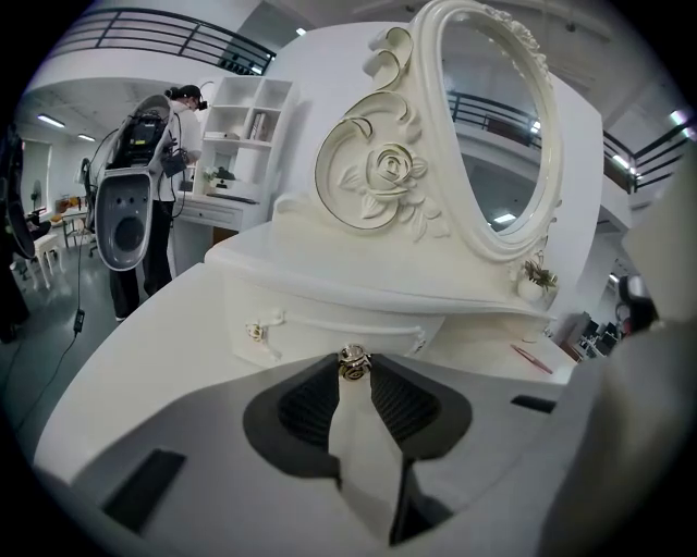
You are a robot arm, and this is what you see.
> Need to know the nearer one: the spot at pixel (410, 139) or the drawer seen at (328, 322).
The drawer seen at (328, 322).
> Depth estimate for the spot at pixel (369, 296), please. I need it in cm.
10.1 cm.
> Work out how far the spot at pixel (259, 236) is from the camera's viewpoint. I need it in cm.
12.1 cm.
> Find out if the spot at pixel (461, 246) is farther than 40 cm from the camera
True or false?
False.
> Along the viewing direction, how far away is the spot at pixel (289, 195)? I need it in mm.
177 mm.
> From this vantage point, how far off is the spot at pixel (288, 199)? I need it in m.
0.178 m.
